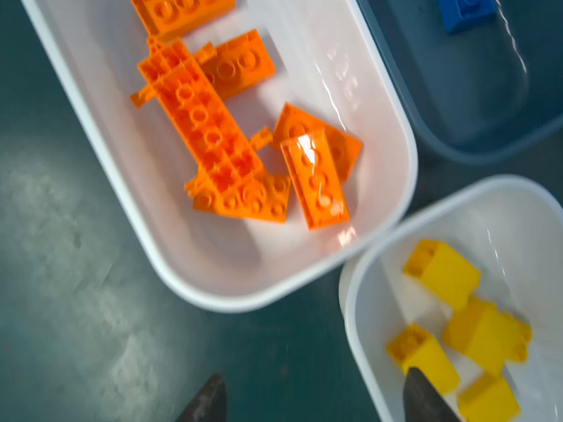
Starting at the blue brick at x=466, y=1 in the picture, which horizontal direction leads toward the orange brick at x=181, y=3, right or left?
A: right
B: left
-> B
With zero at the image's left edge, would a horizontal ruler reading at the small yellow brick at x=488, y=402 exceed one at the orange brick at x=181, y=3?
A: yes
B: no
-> A
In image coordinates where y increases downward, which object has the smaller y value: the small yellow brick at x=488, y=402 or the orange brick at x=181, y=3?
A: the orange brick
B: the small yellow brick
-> A
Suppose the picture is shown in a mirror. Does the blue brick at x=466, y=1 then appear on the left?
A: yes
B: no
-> A
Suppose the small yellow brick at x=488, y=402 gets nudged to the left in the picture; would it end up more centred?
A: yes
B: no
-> A
